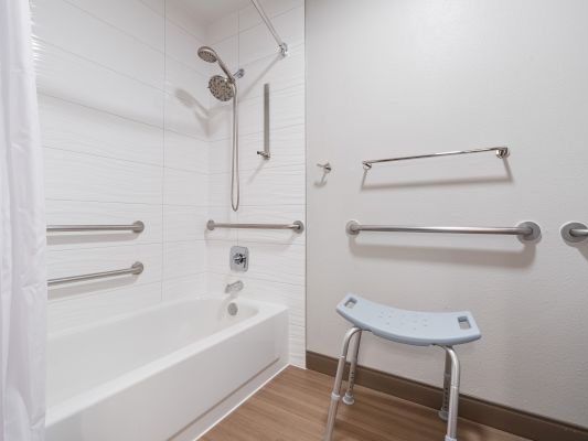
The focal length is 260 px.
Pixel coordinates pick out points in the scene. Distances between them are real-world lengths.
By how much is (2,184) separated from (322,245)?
3.58 feet

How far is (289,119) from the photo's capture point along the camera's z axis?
138 cm

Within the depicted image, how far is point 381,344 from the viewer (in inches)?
45.6

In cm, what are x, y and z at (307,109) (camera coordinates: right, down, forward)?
(7, -58, 134)

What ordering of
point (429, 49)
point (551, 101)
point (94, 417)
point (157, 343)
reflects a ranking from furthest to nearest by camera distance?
point (157, 343) > point (429, 49) > point (551, 101) > point (94, 417)

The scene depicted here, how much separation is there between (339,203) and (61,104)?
1256 millimetres

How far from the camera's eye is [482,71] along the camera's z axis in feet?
3.22

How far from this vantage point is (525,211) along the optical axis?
92 cm

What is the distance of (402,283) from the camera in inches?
43.8

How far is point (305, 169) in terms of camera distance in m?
1.34

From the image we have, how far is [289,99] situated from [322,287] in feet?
3.29

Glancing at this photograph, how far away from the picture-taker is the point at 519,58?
0.93m

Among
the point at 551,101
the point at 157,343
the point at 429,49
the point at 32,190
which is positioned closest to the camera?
the point at 32,190

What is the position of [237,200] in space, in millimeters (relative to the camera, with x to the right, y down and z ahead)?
(-327, -118, 1475)

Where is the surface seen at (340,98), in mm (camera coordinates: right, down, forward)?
(224, -594, 1255)

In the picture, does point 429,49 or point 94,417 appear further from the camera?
point 429,49

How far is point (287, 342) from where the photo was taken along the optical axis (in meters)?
1.36

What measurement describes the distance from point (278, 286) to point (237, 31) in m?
1.54

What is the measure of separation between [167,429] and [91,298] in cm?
69

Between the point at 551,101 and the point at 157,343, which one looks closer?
the point at 551,101

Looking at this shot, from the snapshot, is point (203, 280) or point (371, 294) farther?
point (203, 280)

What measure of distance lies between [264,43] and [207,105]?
514 mm

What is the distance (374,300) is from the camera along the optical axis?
1.17 meters
